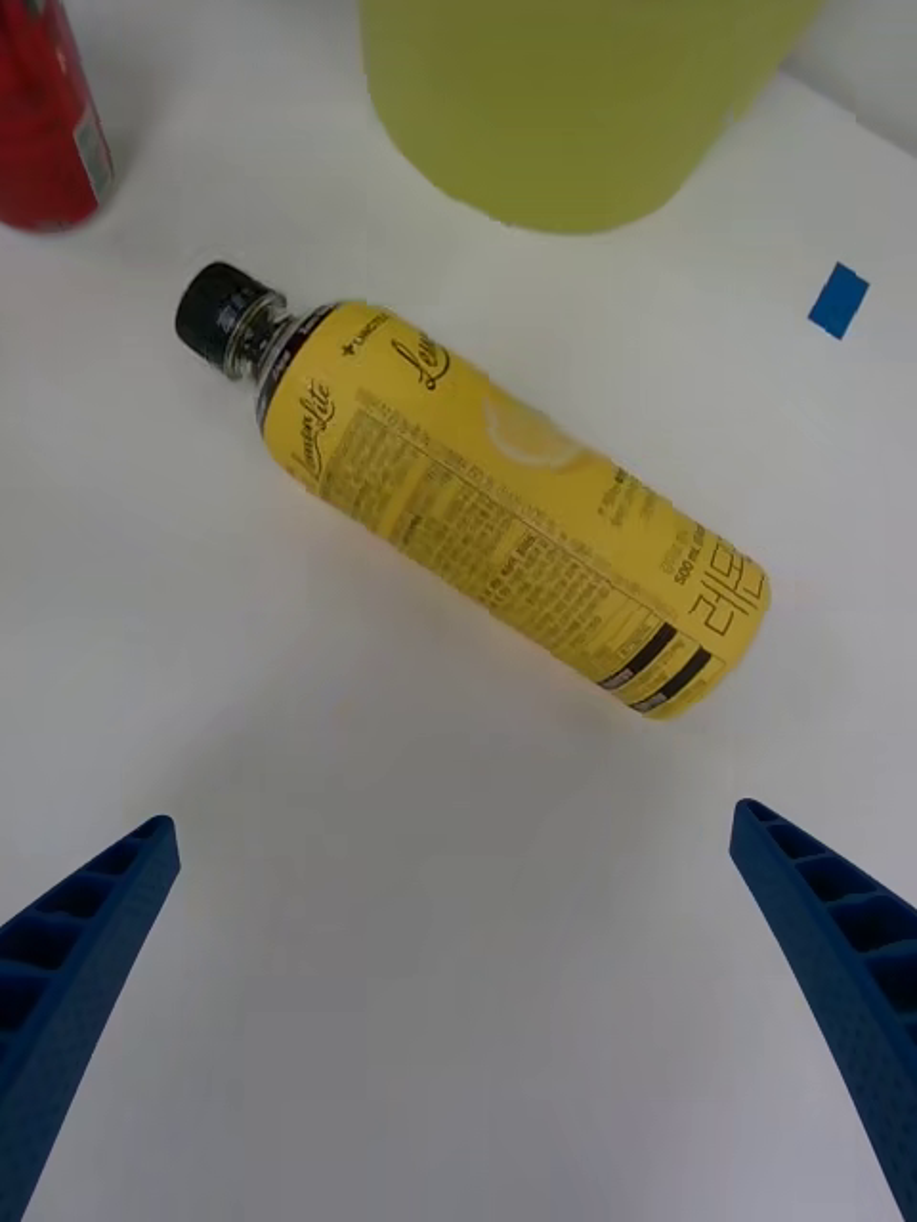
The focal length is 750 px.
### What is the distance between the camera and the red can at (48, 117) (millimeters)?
About 232 mm from the camera.

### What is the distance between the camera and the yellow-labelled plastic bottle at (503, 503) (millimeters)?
About 221 mm from the camera.

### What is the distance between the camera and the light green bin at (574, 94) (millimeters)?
About 247 mm from the camera.

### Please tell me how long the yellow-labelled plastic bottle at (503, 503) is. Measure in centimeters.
I make the yellow-labelled plastic bottle at (503, 503) about 20.7 cm.

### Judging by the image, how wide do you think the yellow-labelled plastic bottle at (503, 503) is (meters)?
I'd say 0.059 m.

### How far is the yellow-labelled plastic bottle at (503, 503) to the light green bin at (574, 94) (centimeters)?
Estimated: 14.5 cm.

